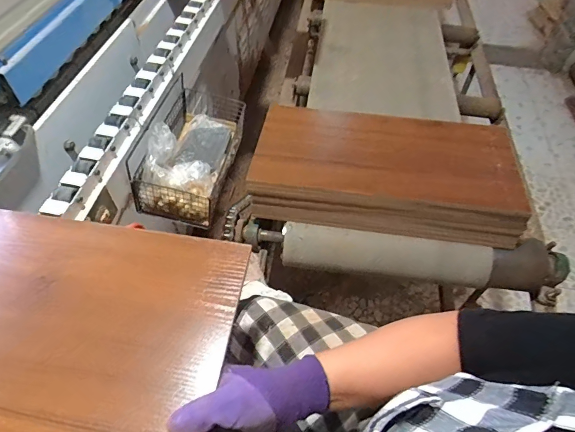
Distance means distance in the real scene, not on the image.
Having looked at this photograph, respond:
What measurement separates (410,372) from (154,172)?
1.602 feet

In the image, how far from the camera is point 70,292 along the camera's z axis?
1.302 ft

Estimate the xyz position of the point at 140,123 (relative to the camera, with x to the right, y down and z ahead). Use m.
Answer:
(-0.243, -0.153, 0.632)

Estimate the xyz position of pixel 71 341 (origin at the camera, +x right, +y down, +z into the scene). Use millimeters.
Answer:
(-207, 121, 366)

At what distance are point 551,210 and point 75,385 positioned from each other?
2.247 metres

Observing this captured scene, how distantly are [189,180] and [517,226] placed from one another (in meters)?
0.600

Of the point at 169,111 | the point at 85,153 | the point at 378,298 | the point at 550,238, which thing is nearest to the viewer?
the point at 85,153

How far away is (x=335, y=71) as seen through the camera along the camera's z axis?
1105 millimetres

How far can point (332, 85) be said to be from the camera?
1.125m

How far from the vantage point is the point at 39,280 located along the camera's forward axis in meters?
0.404

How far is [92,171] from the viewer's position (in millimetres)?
529

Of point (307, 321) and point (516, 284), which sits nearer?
point (307, 321)

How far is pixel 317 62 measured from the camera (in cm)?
116.8

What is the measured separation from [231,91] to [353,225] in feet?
4.129

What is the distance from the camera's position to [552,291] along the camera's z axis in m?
0.771

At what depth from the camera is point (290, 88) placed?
45.70 inches

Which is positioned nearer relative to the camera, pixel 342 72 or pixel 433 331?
pixel 433 331

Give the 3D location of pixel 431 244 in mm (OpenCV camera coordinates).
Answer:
(279, 56, 737)

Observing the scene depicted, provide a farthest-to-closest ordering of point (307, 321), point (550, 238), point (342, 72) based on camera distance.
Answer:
point (550, 238), point (342, 72), point (307, 321)

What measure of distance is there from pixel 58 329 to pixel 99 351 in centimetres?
5.1

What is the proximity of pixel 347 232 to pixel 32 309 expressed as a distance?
1.737ft

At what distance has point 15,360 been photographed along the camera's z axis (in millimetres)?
356

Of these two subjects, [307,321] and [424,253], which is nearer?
[307,321]
